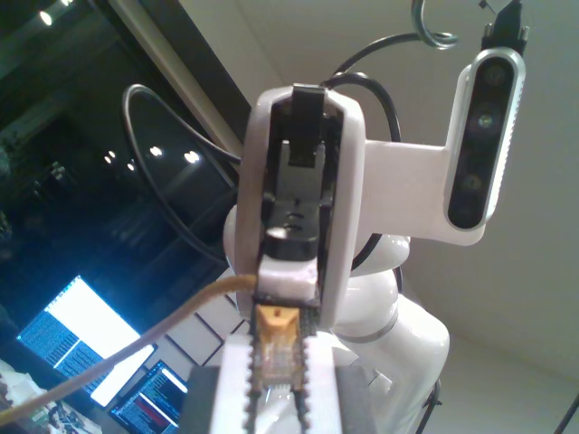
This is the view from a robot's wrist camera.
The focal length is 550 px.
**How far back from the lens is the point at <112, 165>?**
3.01 m

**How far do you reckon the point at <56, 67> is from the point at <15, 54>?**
0.19 m

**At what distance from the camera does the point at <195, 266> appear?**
3.18 m

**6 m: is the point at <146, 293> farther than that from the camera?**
no

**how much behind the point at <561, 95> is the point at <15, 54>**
1.05 m

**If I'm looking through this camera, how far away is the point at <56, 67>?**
2.85 m

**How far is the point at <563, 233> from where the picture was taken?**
2.15 m

